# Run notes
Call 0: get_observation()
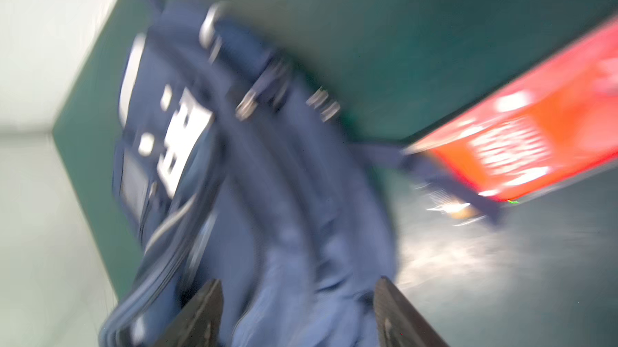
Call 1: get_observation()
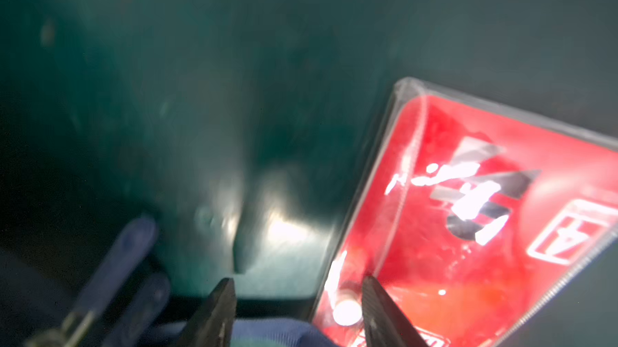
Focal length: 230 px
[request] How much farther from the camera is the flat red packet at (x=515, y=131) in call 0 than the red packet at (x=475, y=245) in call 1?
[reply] 3.9 inches
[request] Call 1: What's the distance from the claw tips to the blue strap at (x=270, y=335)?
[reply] Approximately 1.6 inches
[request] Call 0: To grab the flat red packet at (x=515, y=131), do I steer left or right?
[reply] Right
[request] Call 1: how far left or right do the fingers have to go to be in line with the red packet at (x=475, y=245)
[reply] Right 2.8 inches
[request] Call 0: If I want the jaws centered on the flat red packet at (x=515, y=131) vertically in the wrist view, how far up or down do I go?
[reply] Up 0.9 inches
